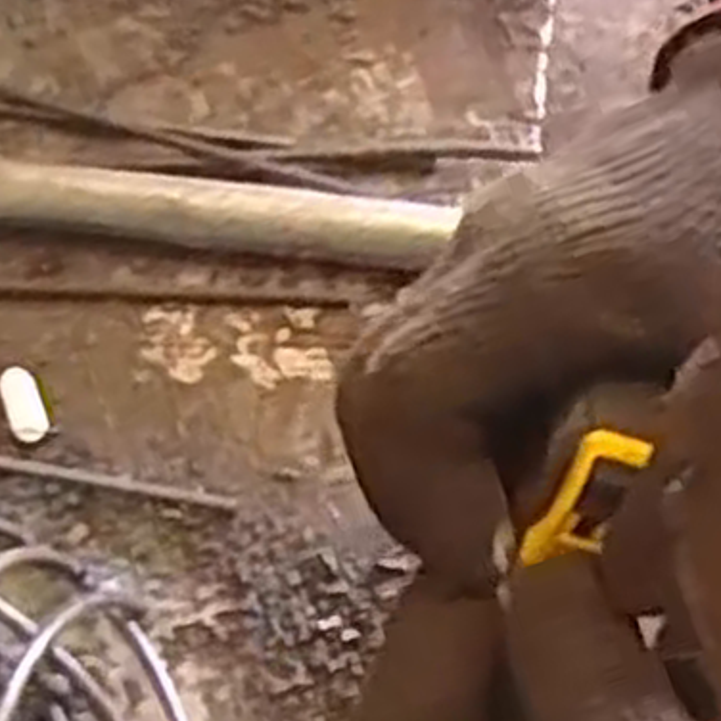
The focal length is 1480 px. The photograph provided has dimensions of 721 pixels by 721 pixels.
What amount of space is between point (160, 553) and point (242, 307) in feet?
0.306

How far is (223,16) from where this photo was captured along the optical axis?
586 millimetres

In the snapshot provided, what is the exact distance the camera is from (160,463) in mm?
495

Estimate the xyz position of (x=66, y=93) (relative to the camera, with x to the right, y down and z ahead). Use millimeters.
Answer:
(-112, -101, 567)

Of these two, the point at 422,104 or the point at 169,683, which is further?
the point at 422,104

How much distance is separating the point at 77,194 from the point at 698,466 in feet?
1.052

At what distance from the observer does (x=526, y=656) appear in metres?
0.323

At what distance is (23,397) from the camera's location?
498 millimetres

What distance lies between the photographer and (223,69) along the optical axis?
0.572 meters

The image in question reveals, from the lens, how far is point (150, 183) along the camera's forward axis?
0.523m

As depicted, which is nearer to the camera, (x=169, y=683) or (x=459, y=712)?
(x=459, y=712)

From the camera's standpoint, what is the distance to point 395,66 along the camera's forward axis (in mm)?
570

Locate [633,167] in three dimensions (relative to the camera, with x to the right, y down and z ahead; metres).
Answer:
(0.061, -0.043, 0.332)

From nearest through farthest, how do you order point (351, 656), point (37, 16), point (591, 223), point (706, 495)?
1. point (706, 495)
2. point (591, 223)
3. point (351, 656)
4. point (37, 16)

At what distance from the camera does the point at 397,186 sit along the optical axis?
54.0 centimetres

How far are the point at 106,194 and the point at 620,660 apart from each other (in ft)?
0.940

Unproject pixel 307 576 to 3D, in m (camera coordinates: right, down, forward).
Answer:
(-0.017, 0.068, 0.469)

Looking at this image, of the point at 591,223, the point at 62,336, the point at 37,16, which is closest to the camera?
the point at 591,223

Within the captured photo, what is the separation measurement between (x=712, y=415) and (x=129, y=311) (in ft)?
0.987

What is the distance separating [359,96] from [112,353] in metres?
0.139

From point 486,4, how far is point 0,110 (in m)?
0.190

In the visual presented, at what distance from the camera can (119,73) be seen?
1.888 ft

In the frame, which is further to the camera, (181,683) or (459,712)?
(181,683)
